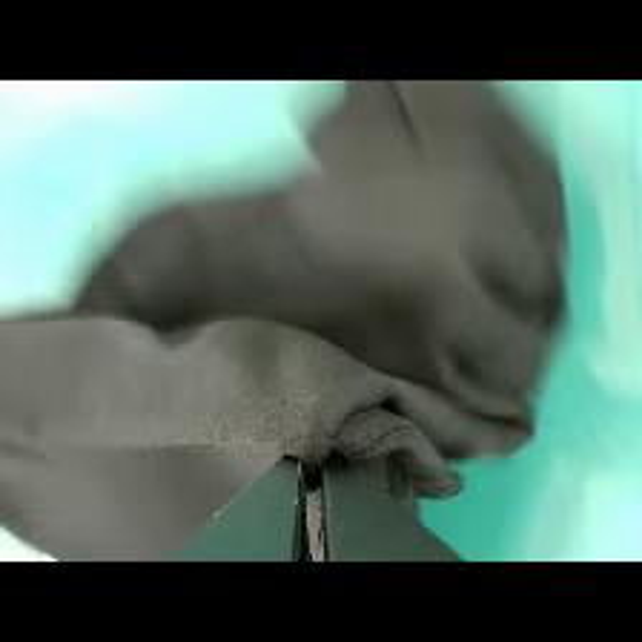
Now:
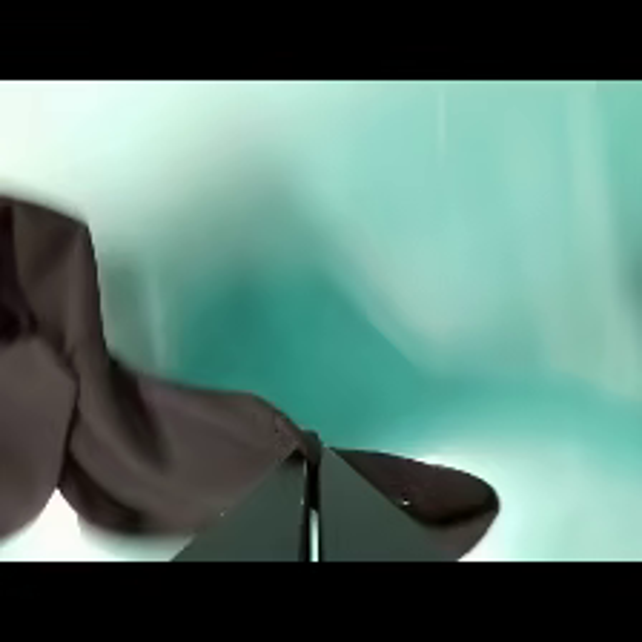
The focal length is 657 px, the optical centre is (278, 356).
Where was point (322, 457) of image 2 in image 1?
on the gripper
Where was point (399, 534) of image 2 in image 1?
on the gripper
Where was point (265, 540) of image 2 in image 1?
on the gripper
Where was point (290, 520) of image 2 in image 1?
on the gripper
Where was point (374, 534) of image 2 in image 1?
on the gripper
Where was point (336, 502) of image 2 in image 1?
on the gripper
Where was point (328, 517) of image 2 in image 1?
on the gripper
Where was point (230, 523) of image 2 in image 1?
on the gripper
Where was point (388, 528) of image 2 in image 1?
on the gripper
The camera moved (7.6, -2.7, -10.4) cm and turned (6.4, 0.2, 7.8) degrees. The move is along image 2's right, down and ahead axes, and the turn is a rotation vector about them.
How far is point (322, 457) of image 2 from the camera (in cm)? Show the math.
In image 1: it moves with the camera, so can't triangulate
Estimated depth ≈ 15.3 cm
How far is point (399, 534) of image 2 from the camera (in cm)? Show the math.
In image 1: it moves with the camera, so can't triangulate
Estimated depth ≈ 11.3 cm
